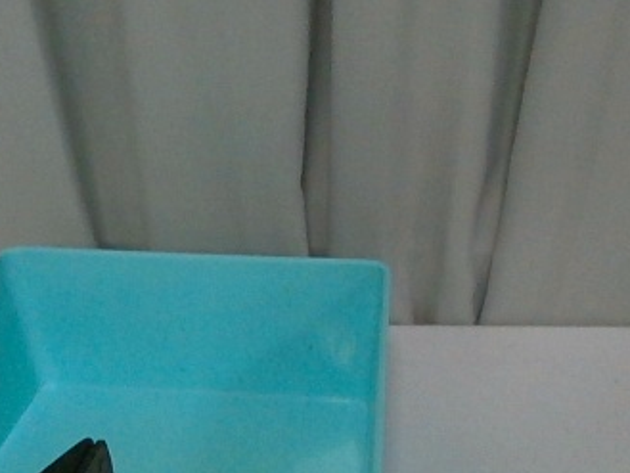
Q1. How much distance separates the camera from the spot at (495, 41) (centimetres)? Just the number.
A1. 45.7

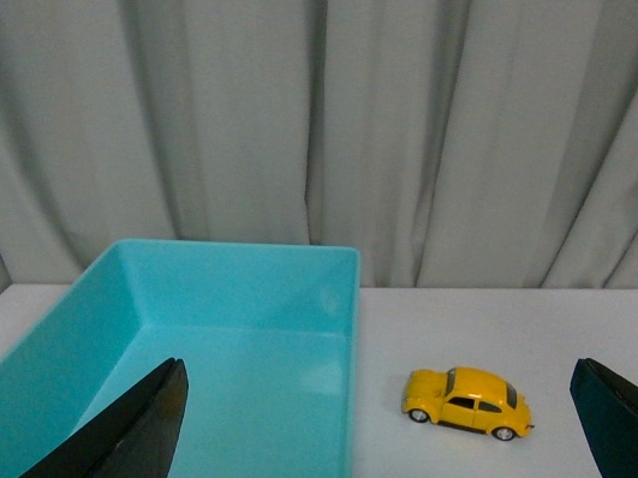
Q2. How much distance separates the camera from the yellow beetle toy at (466, 401) (centimetres)? Just the number.
A2. 37.6

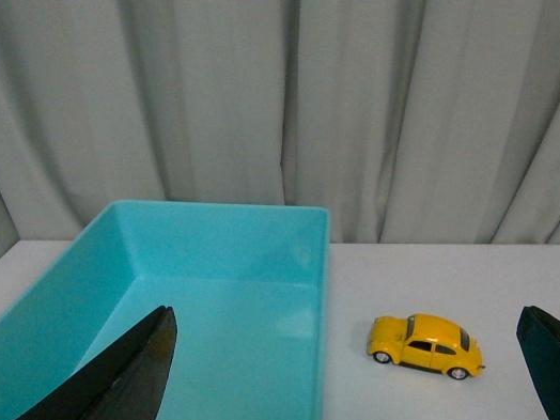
Q3. How much distance separates the camera from the spot at (207, 319) (centimetres)? Just the number.
A3. 45.4

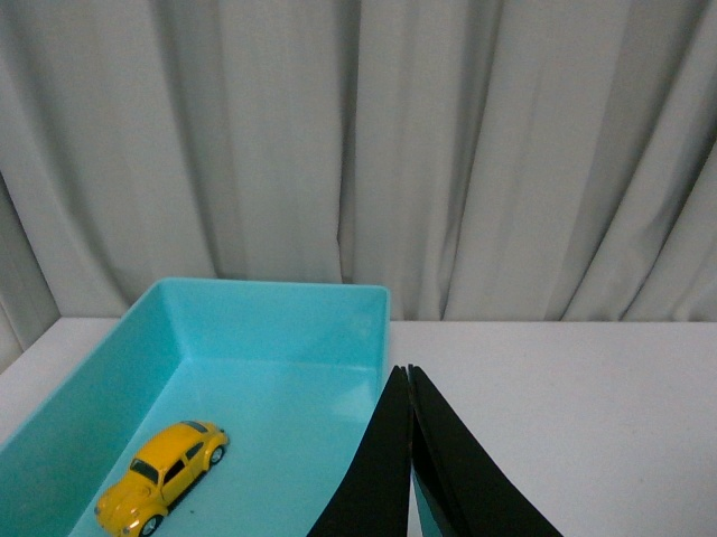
Q4. How much distance separates the camera from the spot at (92, 45) (centimetres)? Just the number.
A4. 39.7

